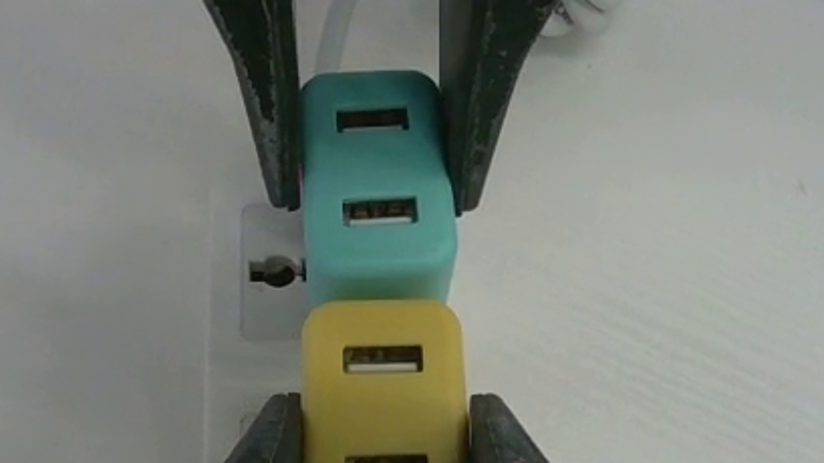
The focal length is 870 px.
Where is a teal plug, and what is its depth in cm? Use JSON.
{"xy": [375, 180], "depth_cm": 14.7}
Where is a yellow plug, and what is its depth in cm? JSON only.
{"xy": [381, 347], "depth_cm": 13.4}
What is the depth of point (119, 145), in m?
0.238
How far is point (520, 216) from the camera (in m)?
0.238
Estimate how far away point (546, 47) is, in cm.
26.5
